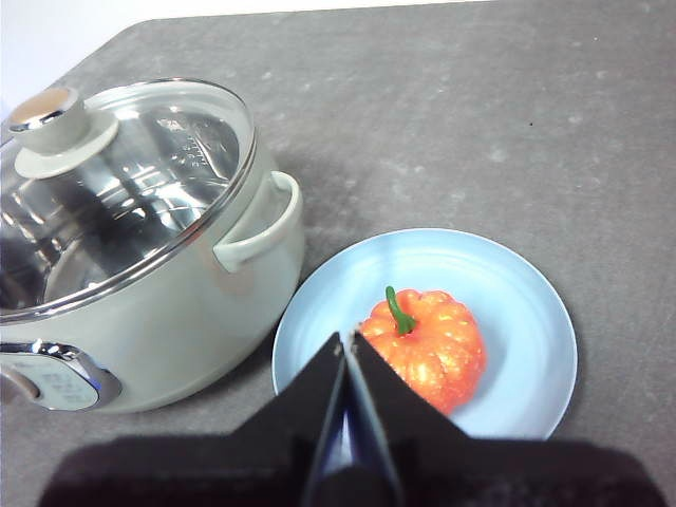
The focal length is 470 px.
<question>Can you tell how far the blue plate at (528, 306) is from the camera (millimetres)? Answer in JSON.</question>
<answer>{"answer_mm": 336}</answer>
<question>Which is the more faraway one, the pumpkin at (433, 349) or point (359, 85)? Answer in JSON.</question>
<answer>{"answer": "point (359, 85)"}</answer>
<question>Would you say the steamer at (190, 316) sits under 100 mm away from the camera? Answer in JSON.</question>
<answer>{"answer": false}</answer>
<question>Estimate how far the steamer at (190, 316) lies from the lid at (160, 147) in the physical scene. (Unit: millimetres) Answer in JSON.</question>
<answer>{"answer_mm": 192}</answer>
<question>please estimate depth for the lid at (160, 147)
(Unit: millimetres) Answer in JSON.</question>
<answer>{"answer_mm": 413}</answer>
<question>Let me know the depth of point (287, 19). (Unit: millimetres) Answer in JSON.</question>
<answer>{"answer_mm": 787}</answer>
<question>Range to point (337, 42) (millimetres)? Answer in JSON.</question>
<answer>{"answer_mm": 689}</answer>
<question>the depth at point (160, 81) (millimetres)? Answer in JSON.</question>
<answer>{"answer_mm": 391}</answer>
